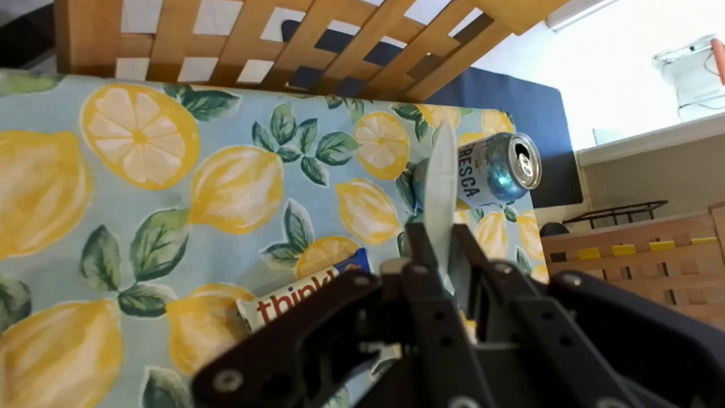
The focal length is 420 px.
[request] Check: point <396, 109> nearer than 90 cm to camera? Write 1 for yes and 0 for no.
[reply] 1
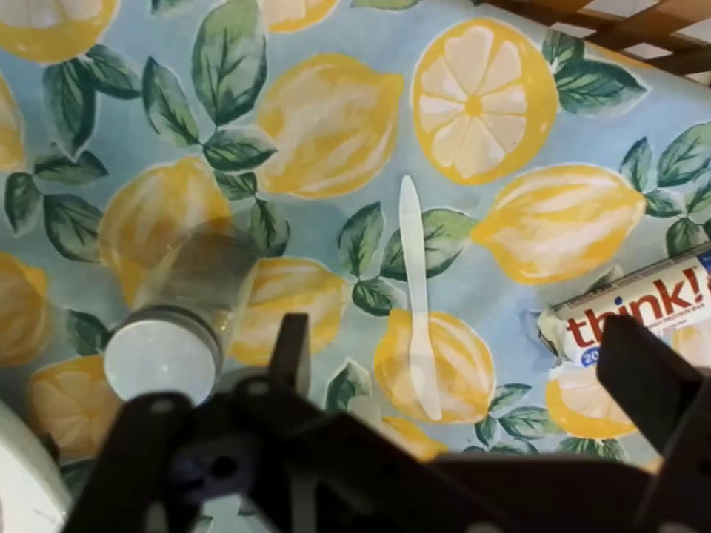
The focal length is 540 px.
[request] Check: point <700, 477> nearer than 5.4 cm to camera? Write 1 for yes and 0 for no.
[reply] 0
